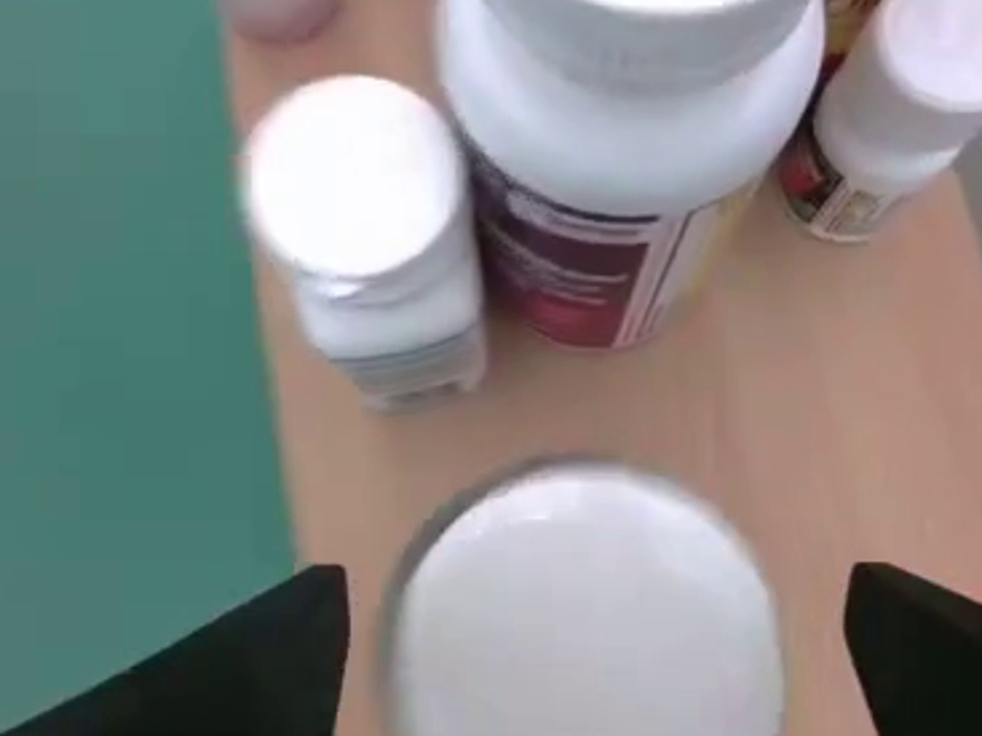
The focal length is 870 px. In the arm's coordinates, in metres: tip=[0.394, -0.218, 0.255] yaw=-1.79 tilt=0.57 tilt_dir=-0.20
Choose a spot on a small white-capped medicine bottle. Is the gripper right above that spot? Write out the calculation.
Small white-capped medicine bottle: at (357, 167)
Spot straight below the gripper: (544, 623)
Offset right in the picture ≈ -0.041 m
Offset up in the picture ≈ 0.082 m
Picture right, in the arm's axes = (cos(yaw), sin(yaw)) = (cos(-1.79), sin(-1.79)) = (-0.217, -0.976)
Picture up, in the arm's axes = (-sin(yaw), cos(yaw)) = (0.976, -0.217)
Move = offset right × picture right + offset up × picture up = -0.041 × (-0.217, -0.976) + 0.082 × (0.976, -0.217) = (0.089, 0.022) m
Goal = tip + move = (0.394, -0.218) + (0.089, 0.022) = (0.483, -0.196) m
Distance to move = √(0.089² + 0.022²) = 0.092 m
Lined up (within 0.02 m)? 0.092 ≥ 0.02, so no
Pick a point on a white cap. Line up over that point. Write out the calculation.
White cap: at (648, 25)
Spot straight below the gripper: (544, 623)
Offset right in the picture ≈ 0.008 m
Offset up in the picture ≈ 0.079 m
Picture right, in the arm's axes = (cos(yaw), sin(yaw)) = (cos(-1.79), sin(-1.79)) = (-0.217, -0.976)
Picture up, in the arm's axes = (-sin(yaw), cos(yaw)) = (0.976, -0.217)
Move = offset right × picture right + offset up × picture up = 0.008 × (-0.217, -0.976) + 0.079 × (0.976, -0.217) = (0.075, -0.025) m
Goal = tip + move = (0.394, -0.218) + (0.075, -0.025) = (0.469, -0.243) m
Distance to move = √(0.075² + (-0.025)²) = 0.079 m
Lined up to begin with (within 0.02 m)? 0.079 ≥ 0.02, so no
